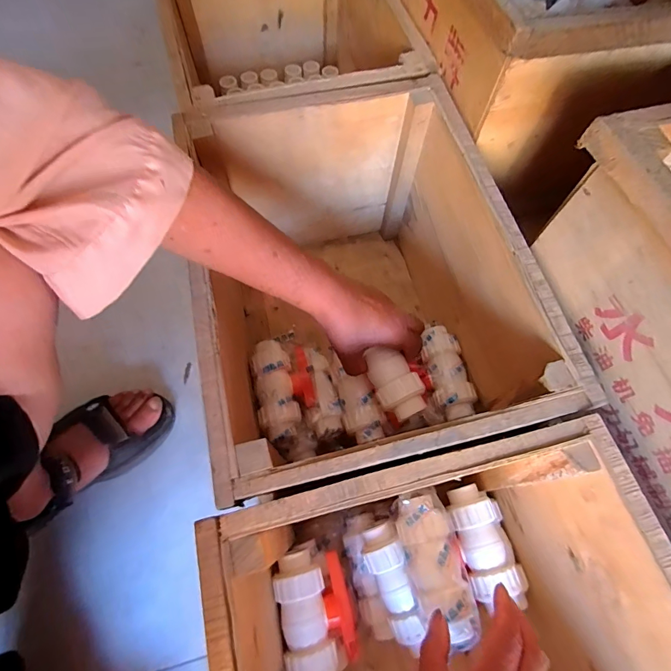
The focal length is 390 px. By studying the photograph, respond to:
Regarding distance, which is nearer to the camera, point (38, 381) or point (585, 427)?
point (38, 381)

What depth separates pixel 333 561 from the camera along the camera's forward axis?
41.6 centimetres

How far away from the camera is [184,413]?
563 millimetres

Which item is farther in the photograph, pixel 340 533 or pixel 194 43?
pixel 194 43

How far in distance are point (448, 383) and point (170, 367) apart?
1.305 feet

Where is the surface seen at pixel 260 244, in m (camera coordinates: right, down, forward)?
(-0.058, -0.070, 0.302)

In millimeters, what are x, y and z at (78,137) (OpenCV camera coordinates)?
(-136, -105, 209)

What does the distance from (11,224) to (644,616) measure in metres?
0.472

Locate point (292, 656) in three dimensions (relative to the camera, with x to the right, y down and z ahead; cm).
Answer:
(-4.0, 30.0, 36.8)

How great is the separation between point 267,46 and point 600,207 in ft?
2.443

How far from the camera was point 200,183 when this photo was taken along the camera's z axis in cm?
26.7

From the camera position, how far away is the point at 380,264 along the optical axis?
0.680m

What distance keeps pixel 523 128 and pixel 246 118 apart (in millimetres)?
311

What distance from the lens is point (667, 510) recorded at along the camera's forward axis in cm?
32.1

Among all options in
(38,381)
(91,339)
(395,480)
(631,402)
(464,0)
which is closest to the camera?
(38,381)

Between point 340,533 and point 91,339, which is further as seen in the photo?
point 91,339

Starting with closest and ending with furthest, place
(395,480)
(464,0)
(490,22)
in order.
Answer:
(395,480), (490,22), (464,0)

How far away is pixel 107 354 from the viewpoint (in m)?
0.582

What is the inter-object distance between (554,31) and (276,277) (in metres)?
0.318

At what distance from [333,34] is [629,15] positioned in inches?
22.79

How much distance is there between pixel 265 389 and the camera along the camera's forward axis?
46.9 cm

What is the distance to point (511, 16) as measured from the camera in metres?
0.335

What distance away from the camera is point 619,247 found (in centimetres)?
30.9
